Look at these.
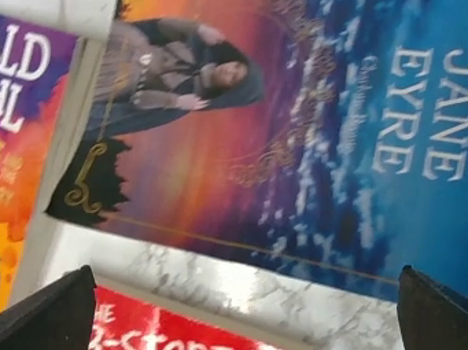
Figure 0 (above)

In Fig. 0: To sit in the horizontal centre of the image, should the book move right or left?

Left

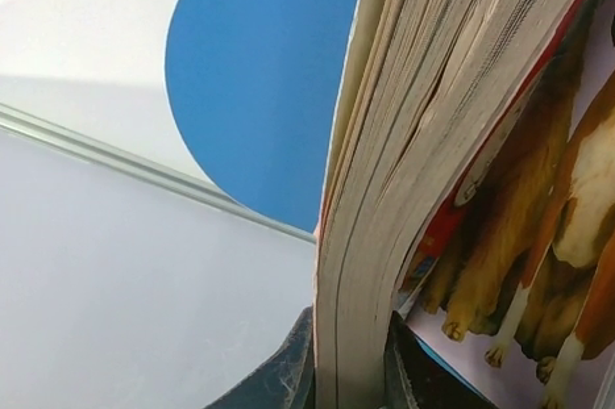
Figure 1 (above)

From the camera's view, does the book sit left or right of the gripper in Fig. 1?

Right

